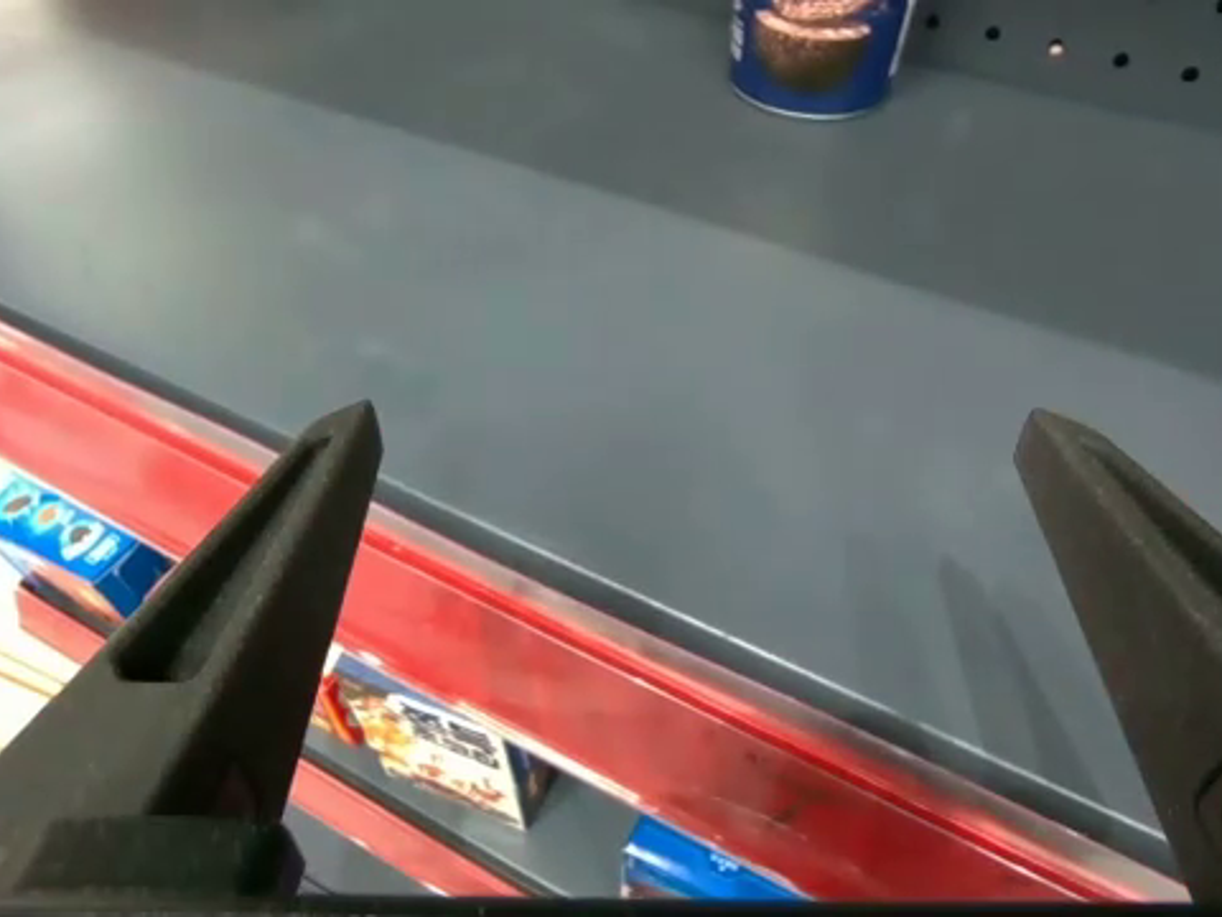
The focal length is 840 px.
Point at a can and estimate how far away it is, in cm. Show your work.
Location: (815, 49)
Edges: (731, 59), (899, 59)
Size in pixels = 899 - 731 = 168 px
True size ≈ 6.1 cm
Distance = focal length · true size / size in pixels = 840 · 6.1 / 168 = 30.5 cm
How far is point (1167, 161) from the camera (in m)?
0.272
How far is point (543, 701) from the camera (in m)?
0.180
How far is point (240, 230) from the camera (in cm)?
24.9
